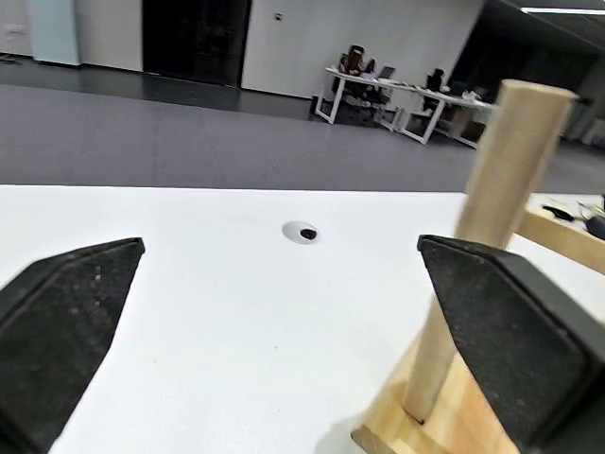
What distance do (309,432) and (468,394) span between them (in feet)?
0.481

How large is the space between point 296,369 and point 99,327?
0.656ft

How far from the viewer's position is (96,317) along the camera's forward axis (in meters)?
0.075

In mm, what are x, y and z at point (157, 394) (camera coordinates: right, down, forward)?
(-105, 113, 210)

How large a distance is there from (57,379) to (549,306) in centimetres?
10.1

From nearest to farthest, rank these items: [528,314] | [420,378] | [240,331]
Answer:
1. [528,314]
2. [420,378]
3. [240,331]

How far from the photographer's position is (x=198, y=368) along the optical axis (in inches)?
9.14

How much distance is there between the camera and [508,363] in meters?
0.061

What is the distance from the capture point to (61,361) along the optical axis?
0.063m

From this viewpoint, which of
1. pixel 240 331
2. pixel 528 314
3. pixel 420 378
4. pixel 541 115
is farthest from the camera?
pixel 240 331

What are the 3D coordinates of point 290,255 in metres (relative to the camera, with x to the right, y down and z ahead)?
(-0.014, 0.021, 0.384)

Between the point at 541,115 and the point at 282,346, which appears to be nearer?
the point at 541,115

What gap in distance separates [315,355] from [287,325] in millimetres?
40

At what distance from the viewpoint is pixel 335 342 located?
0.280 m

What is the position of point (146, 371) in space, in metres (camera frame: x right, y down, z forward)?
(-0.119, 0.102, 0.223)

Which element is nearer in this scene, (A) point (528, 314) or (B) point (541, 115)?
(A) point (528, 314)

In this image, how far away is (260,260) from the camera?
36.5 cm

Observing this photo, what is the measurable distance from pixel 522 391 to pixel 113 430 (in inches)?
9.09

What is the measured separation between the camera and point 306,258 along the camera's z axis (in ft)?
1.272

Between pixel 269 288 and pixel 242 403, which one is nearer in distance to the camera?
pixel 242 403

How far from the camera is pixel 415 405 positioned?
0.687 ft

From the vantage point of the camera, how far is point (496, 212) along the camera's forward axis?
0.422 feet

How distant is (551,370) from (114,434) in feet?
0.776
